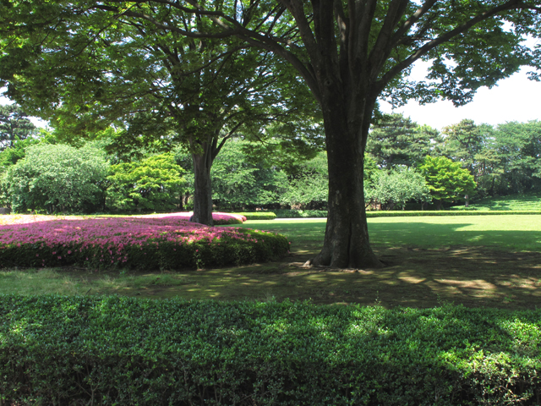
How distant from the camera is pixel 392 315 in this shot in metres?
2.96

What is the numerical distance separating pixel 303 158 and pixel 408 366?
42.8ft

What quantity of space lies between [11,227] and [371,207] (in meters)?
43.1

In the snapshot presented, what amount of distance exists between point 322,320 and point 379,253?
22.1ft

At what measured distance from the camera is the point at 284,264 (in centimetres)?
753

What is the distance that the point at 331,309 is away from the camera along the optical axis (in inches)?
125

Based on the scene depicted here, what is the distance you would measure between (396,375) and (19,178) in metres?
34.0

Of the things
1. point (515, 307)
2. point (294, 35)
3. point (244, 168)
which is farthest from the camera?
point (244, 168)

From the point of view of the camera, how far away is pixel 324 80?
6.61 meters

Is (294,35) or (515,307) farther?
(294,35)

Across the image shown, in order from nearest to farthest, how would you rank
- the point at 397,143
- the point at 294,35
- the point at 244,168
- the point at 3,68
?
the point at 3,68, the point at 294,35, the point at 244,168, the point at 397,143

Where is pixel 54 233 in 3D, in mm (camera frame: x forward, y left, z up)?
(8023, 5018, -697)

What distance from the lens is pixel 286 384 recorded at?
2.29 meters

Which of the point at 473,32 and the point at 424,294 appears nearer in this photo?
the point at 424,294

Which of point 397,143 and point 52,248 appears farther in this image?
point 397,143

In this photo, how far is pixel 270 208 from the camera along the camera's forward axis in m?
43.6

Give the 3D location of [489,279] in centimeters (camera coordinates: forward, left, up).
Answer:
(545, -346, -121)

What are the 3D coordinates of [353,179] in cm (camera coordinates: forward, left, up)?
(662, -160, 45)

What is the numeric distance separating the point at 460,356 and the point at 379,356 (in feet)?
1.80

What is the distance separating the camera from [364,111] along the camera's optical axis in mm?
7012

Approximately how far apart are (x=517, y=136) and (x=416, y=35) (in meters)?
59.3

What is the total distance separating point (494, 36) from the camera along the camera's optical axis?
26.0ft

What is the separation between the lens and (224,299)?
417 cm
